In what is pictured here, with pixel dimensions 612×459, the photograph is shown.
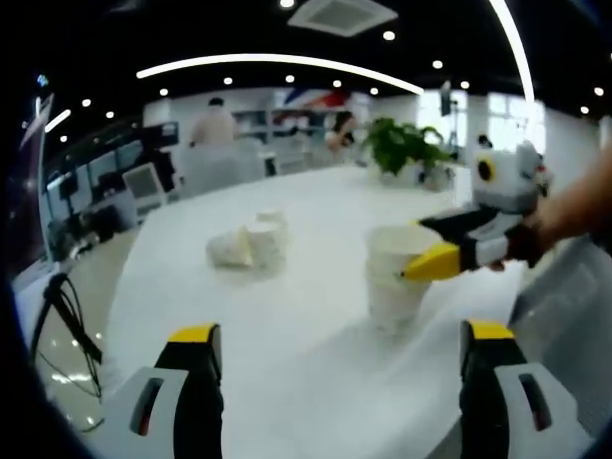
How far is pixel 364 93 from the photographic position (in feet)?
18.685

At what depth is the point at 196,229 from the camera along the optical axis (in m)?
0.588

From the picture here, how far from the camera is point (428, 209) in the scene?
57.9 centimetres

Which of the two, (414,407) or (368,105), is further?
(368,105)

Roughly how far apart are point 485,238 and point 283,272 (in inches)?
12.11

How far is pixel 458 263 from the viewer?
0.459ft

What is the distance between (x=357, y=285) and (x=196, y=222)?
0.565 m

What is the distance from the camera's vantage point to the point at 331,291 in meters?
0.309

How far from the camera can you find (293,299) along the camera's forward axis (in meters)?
0.300

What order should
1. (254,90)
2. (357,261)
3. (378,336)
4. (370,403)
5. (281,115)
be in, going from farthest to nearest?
(281,115) > (254,90) > (357,261) > (378,336) > (370,403)

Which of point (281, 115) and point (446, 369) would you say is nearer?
point (446, 369)

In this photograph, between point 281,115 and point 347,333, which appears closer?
point 347,333

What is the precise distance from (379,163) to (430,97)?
18.266 ft

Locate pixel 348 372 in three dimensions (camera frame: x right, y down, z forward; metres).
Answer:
(0.040, 0.150, 0.184)

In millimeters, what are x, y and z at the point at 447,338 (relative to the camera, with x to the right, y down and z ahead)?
(168, 134, 192)

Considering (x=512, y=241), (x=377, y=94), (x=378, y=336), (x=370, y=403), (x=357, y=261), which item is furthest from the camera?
(x=377, y=94)

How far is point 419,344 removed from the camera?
197 millimetres

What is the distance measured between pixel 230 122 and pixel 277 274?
2.386 meters

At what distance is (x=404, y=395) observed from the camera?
0.473 feet

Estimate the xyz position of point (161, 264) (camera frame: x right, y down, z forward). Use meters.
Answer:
(-0.347, 0.078, 0.416)

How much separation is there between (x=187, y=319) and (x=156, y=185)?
6.241 feet

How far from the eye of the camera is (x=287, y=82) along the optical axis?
4.676 m

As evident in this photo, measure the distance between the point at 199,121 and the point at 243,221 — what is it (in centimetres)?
210.9
